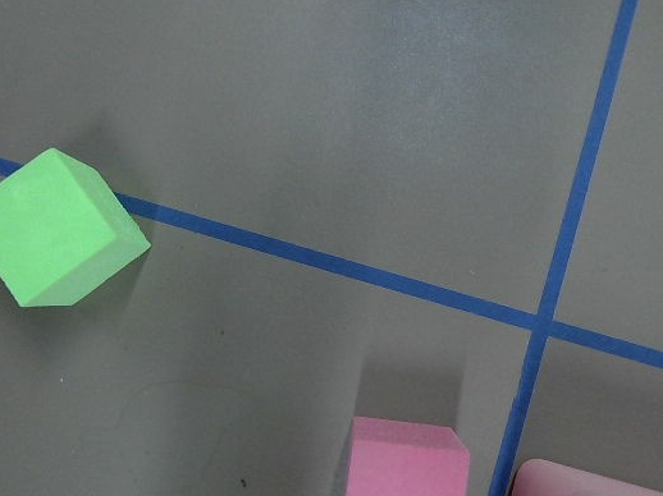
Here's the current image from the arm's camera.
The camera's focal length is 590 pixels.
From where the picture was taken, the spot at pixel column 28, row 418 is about 36.3 centimeters away.
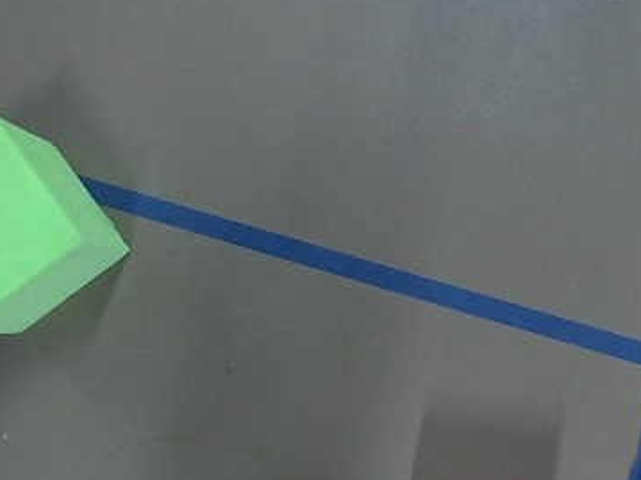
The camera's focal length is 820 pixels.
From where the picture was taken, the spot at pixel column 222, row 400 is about 36.8 centimeters away.
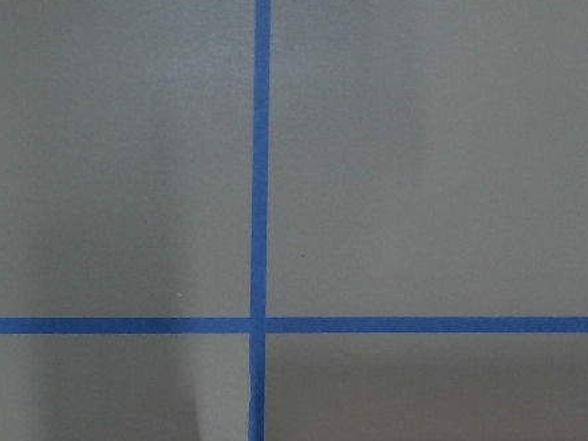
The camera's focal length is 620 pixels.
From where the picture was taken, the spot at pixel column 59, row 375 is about 37.7 centimeters away.
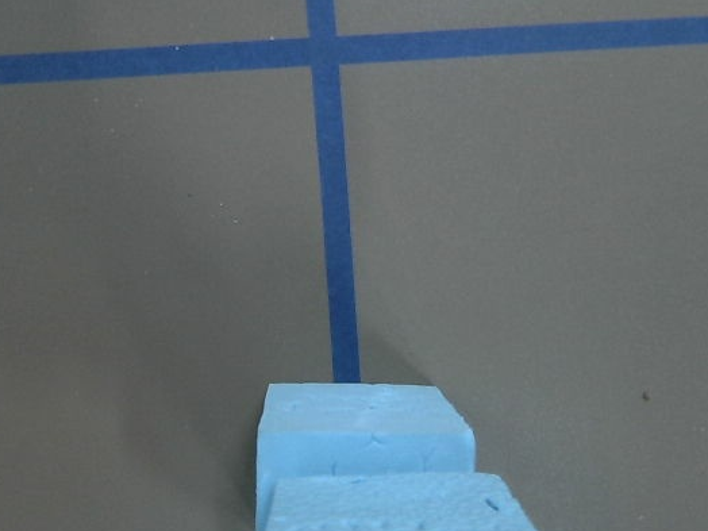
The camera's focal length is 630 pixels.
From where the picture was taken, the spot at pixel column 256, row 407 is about 22.8 centimeters away.
